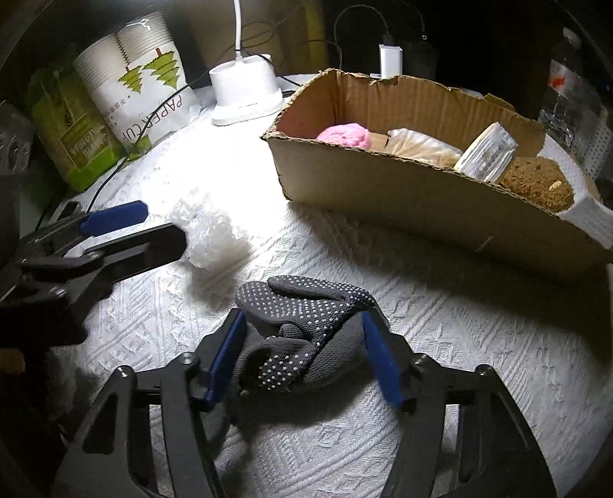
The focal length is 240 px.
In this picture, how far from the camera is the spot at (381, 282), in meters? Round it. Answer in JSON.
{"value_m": 0.14}
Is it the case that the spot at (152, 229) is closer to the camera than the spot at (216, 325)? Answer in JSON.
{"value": true}
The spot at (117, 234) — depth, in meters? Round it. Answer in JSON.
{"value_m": 0.20}
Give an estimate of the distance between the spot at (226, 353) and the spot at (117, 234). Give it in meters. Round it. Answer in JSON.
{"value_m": 0.21}
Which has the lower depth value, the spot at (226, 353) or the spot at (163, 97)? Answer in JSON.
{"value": "spot at (226, 353)"}
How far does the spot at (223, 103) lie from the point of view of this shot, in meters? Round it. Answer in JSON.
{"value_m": 0.29}
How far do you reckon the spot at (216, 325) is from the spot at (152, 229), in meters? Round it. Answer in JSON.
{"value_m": 0.07}
